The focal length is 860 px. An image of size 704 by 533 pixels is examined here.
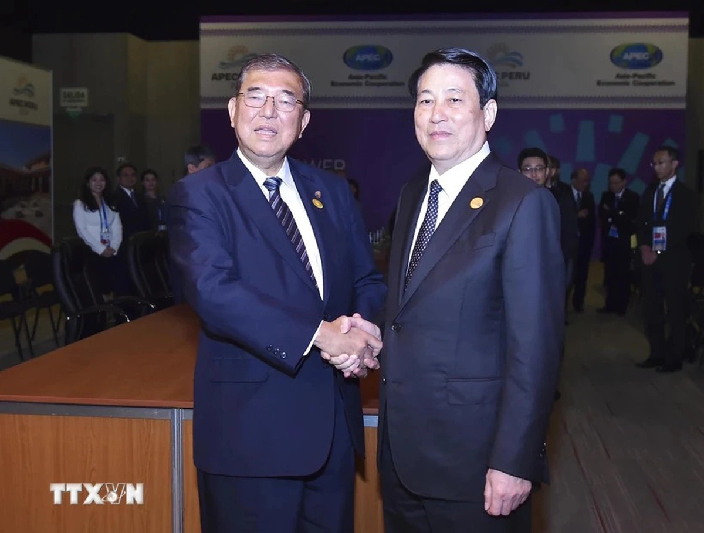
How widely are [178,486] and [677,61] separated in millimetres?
11558

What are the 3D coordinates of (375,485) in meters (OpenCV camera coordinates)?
(0.07, 0.67, 2.63)

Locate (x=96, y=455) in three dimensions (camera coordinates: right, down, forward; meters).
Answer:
(-0.77, 0.57, 2.58)

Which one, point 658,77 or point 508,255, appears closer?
point 508,255

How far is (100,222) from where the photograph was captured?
7602 mm

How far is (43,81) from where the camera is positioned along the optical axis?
30.7 ft

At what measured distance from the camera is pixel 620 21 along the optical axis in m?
12.3

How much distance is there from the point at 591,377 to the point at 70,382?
178 inches

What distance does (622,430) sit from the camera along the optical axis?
196 inches

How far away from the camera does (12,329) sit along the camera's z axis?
8469 millimetres

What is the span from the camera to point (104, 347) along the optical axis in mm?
3439

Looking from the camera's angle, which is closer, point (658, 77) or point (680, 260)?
point (680, 260)

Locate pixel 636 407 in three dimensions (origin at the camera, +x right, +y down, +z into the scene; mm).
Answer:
(1820, 904, 5504)

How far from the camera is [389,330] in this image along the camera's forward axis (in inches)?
74.0

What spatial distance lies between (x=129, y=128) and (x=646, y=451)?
11944 millimetres

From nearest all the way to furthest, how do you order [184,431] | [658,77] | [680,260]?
1. [184,431]
2. [680,260]
3. [658,77]

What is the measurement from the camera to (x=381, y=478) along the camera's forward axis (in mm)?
1978

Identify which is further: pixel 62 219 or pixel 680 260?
pixel 62 219

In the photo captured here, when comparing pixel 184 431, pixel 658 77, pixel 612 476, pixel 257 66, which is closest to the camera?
pixel 257 66

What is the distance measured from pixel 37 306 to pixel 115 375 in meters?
4.16

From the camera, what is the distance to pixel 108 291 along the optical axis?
24.2ft

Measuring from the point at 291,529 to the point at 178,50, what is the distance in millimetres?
14401

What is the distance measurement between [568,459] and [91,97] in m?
11.9
